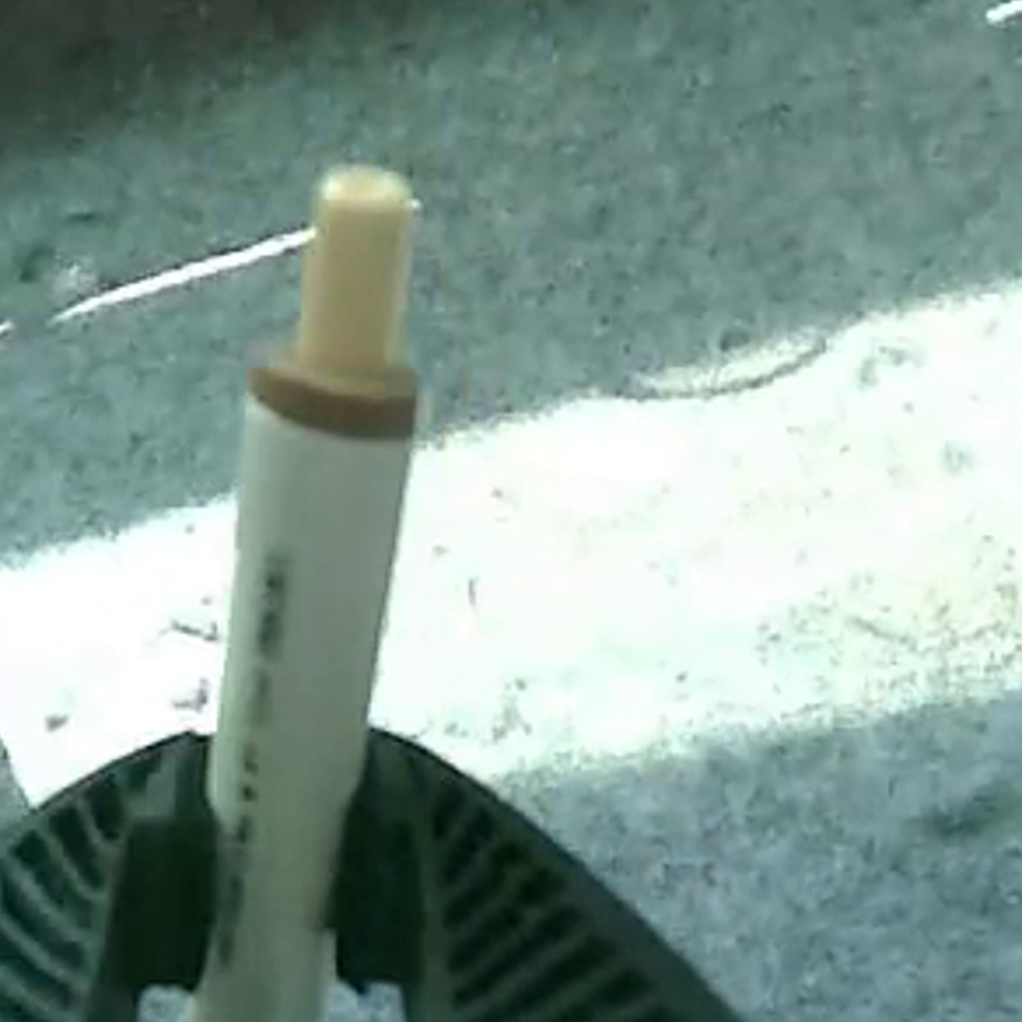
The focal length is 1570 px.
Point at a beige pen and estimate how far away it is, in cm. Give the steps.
Pixel: (299, 516)
Edge pixels: (216, 735), (365, 755)
Size in the image = √((365 - 216)² + (755 - 735)²) = 150 px
Actual size ≈ 1.1 cm
Depth = focal length · actual size / size in the image = 1570 · 1.1 / 150 = 11.5 cm
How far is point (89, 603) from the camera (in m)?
0.359
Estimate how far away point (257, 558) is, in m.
0.113
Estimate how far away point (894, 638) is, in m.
0.300
